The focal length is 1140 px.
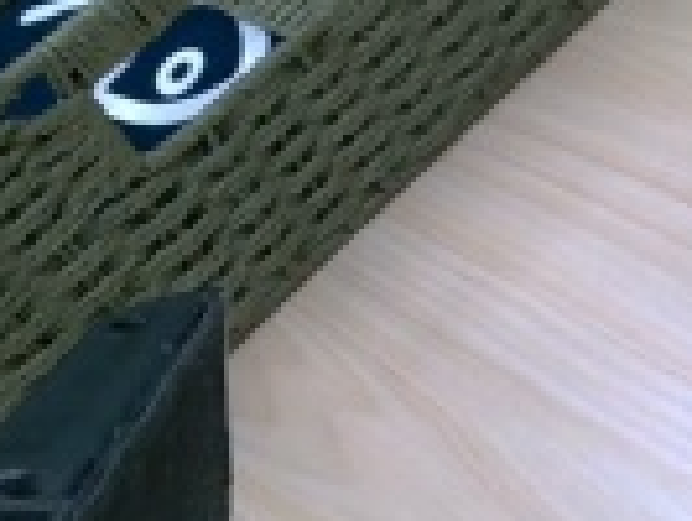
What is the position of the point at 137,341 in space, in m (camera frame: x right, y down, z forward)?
(-0.016, 0.006, 0.092)

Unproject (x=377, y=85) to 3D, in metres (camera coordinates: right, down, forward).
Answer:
(0.012, -0.058, 0.381)

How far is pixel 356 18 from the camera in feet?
1.202

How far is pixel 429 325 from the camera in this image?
1.159ft

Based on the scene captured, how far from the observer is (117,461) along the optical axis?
7.5 centimetres

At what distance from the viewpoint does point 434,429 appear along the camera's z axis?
1.067 feet

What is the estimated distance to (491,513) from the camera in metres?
0.298

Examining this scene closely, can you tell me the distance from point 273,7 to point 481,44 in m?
0.153

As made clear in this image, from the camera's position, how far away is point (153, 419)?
0.082 metres

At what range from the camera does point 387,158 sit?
1.286 ft

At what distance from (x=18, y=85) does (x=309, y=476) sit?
136 mm

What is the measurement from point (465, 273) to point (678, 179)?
0.242 ft

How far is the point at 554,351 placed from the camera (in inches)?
12.82

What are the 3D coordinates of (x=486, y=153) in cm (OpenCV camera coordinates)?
(5.1, -3.7, 39.7)

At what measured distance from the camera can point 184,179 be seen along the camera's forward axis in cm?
35.2

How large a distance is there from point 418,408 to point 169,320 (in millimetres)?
243

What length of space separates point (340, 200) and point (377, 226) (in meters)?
0.017
